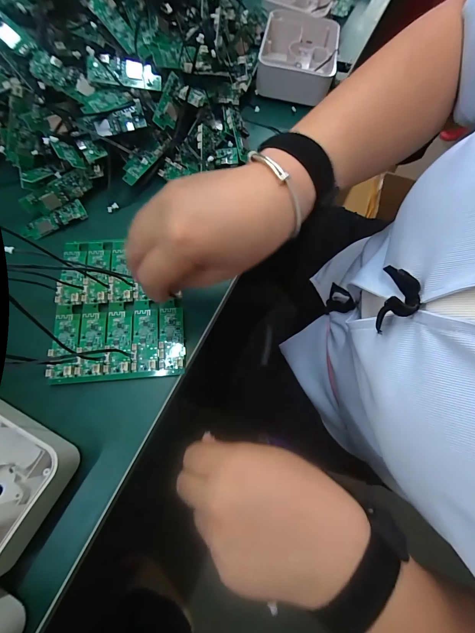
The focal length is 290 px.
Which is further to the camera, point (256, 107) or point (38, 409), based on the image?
point (256, 107)

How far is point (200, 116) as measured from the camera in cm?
34.2

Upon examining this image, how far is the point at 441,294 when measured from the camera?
0.601 ft

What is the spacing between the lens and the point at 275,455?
213 mm

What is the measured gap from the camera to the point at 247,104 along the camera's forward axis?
39.2 cm

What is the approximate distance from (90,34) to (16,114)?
0.357 feet

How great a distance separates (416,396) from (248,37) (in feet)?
1.59

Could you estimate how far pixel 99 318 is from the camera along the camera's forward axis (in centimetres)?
28.4

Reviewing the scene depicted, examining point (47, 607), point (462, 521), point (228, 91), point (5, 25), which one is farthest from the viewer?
point (228, 91)

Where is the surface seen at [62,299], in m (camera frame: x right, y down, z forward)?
(-0.170, -0.017, 0.286)

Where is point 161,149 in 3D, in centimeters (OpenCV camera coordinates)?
(-8.6, -18.8, 33.1)

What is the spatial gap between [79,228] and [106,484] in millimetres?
257

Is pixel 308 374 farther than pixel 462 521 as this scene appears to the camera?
Yes

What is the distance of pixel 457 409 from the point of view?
16.7 cm

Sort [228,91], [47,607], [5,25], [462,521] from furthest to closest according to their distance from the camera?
[228,91] > [5,25] > [47,607] > [462,521]

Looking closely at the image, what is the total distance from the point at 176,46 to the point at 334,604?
500 millimetres

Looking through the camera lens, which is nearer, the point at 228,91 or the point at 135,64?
the point at 135,64

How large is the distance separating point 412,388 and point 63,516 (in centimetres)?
27.7

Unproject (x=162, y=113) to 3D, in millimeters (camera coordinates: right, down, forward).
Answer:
(-78, -212, 308)

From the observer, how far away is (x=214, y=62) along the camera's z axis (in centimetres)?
33.9

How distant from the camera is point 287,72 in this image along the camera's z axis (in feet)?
1.20

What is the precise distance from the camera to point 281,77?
374 millimetres

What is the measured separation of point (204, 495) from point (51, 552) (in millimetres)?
133
